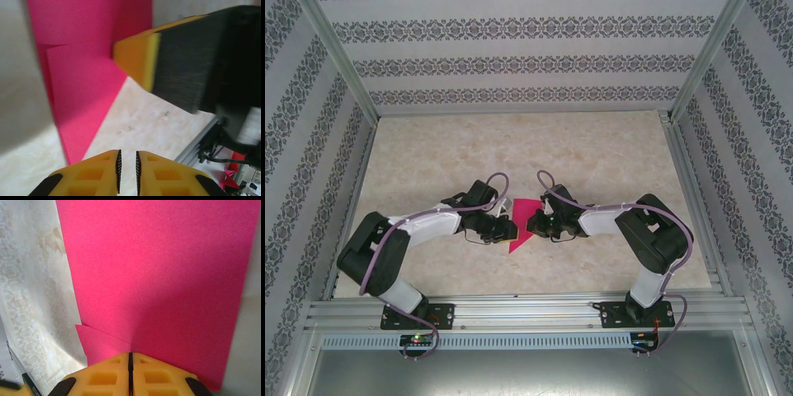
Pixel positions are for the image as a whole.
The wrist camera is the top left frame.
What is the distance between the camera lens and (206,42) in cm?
8.2

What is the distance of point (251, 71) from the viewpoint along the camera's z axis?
85mm

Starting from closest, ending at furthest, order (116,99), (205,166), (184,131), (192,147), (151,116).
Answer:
1. (116,99)
2. (151,116)
3. (184,131)
4. (192,147)
5. (205,166)

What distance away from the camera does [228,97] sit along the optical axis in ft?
0.319

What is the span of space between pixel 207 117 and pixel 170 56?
0.915 ft

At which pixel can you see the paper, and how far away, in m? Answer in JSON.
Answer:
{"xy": [82, 81], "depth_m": 0.111}

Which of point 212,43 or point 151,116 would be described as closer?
point 212,43

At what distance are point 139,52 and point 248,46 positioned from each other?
59 mm

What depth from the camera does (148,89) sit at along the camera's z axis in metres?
0.100

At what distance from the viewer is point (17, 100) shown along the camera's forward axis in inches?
3.44

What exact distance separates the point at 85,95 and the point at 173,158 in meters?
0.208

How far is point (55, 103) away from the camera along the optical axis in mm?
102

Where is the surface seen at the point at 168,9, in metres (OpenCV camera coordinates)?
(0.038, -0.084, 0.148)

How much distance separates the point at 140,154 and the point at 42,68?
0.072m

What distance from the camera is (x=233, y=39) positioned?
8.6 centimetres

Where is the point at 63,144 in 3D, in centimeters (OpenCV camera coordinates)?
(-4.7, 3.3, 11.5)

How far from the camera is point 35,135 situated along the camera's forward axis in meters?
0.099

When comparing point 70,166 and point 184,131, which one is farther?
point 184,131
